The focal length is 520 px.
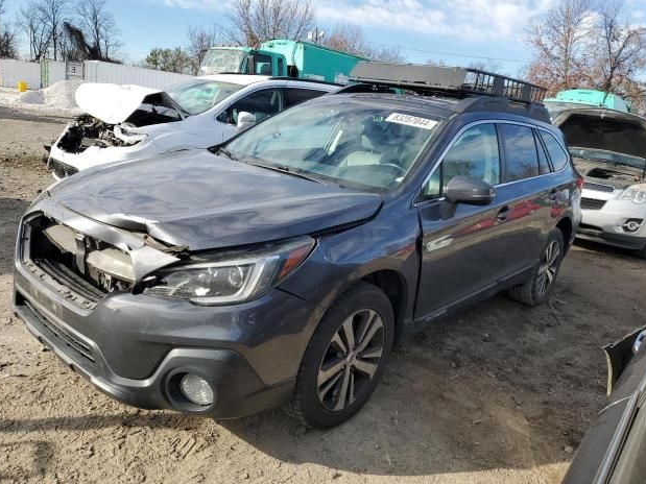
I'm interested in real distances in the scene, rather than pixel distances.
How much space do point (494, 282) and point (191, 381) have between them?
2.52 metres

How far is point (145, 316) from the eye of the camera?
2.13m

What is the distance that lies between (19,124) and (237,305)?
53.6 ft

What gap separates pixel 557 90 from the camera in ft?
90.3

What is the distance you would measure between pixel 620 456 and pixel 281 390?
4.43 feet

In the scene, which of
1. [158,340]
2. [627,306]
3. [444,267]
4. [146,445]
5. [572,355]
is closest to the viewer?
[158,340]

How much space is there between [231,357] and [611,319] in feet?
14.1

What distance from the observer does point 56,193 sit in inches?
110

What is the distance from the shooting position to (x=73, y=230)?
2473 millimetres

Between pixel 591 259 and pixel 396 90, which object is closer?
pixel 396 90

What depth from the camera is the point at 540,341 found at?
4314mm

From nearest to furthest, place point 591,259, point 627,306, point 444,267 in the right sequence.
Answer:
point 444,267 < point 627,306 < point 591,259

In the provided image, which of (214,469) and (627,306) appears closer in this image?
(214,469)

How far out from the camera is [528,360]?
13.0 feet

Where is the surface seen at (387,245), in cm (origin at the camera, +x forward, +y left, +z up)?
(269, -33, -2)

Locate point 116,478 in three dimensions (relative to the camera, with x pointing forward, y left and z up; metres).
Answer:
(2.29, 0.90, -1.03)

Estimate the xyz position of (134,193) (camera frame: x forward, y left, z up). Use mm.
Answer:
(2569, 927, 238)

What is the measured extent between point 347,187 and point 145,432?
5.40 ft

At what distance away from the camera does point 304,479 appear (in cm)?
243

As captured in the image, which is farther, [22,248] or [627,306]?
[627,306]

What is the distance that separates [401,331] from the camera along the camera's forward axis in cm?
305

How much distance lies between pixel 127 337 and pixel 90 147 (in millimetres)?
4581

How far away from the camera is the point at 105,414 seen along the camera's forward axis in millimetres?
2690
